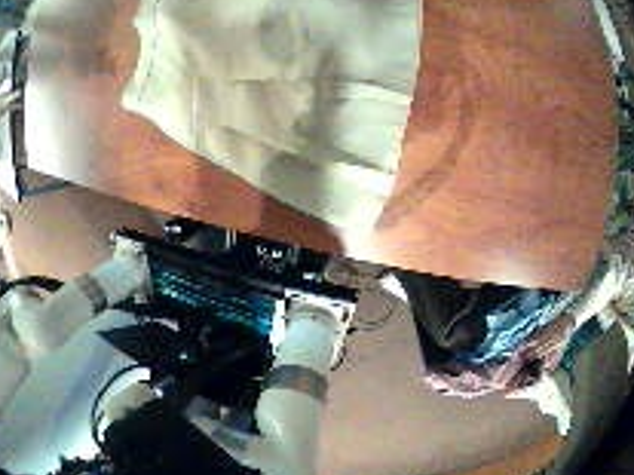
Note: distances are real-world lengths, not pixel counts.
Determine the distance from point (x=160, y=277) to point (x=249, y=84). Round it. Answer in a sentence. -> Point (x=249, y=84) lies at a distance from point (x=160, y=277) of about 47 cm.
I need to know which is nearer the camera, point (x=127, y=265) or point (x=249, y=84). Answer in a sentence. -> Checking point (x=127, y=265) against point (x=249, y=84), the one with less depth is point (x=249, y=84).
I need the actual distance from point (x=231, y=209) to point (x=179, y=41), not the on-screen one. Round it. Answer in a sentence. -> The vector from point (x=231, y=209) to point (x=179, y=41) has a length of 26 cm.
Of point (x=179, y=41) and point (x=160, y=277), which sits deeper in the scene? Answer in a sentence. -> Looking at point (x=179, y=41) and point (x=160, y=277), the one further back is point (x=160, y=277).
